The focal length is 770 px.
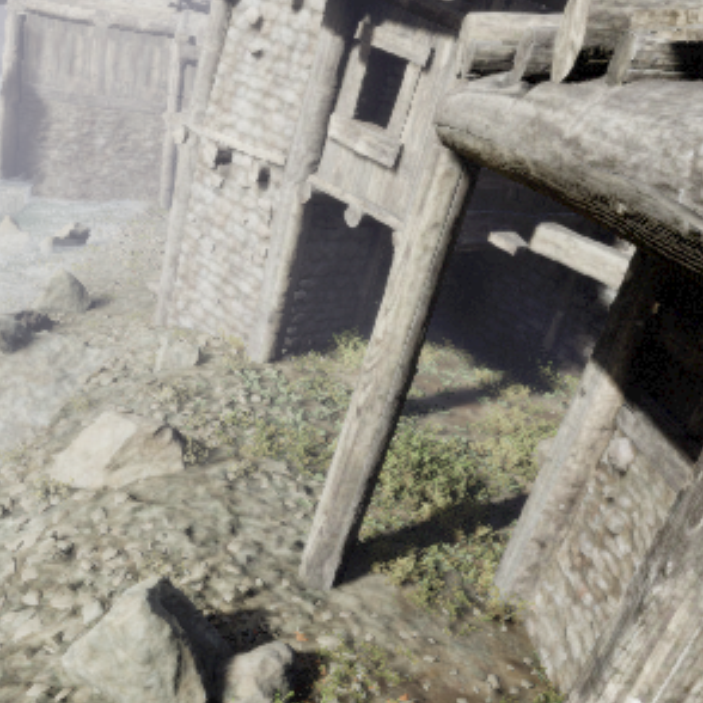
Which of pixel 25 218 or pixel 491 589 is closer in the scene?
pixel 491 589

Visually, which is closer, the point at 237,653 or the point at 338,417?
the point at 237,653

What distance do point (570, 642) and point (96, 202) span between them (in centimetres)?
2367

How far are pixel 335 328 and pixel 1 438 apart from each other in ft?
18.2

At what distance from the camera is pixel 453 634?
7051 mm

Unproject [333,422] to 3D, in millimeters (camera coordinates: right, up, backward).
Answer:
(-238, -1017, -10799)

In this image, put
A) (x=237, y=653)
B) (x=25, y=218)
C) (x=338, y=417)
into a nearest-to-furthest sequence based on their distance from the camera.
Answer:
(x=237, y=653)
(x=338, y=417)
(x=25, y=218)

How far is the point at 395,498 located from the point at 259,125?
621 centimetres

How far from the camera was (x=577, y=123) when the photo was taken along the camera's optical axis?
3.16 metres

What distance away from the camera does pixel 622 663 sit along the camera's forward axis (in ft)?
6.51

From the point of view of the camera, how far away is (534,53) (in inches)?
152

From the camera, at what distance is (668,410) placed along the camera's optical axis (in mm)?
5931

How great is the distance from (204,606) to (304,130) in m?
6.95

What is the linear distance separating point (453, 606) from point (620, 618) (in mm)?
5558

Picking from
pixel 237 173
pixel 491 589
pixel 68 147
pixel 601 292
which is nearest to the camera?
pixel 491 589

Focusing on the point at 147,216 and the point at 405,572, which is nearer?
the point at 405,572

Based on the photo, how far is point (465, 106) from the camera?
4898 mm

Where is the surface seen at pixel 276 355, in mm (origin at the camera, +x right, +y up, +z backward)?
(-1189, -81, -12323)

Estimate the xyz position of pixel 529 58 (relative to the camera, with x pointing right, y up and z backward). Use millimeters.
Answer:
(894, 1451, -3876)

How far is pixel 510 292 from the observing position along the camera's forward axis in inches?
578

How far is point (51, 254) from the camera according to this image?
777 inches

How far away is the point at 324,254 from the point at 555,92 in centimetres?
872

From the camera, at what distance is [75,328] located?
14434mm
